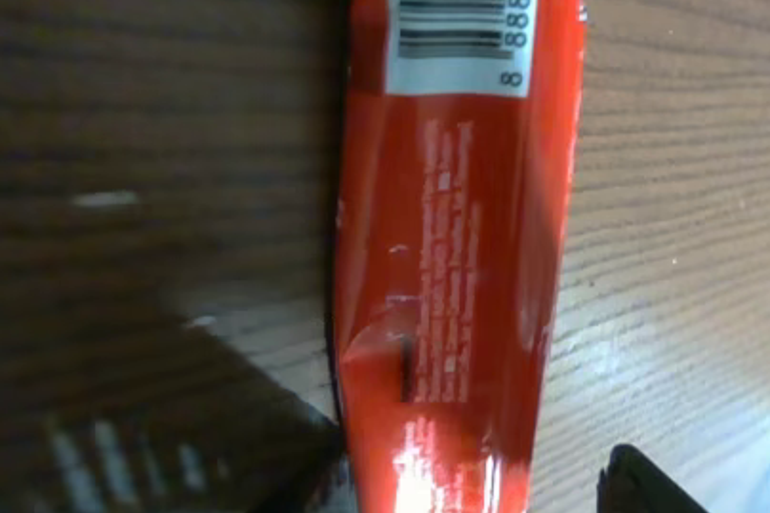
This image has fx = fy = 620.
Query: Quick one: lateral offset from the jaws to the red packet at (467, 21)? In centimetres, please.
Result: right 0.1 cm
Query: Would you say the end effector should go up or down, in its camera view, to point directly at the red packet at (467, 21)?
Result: up
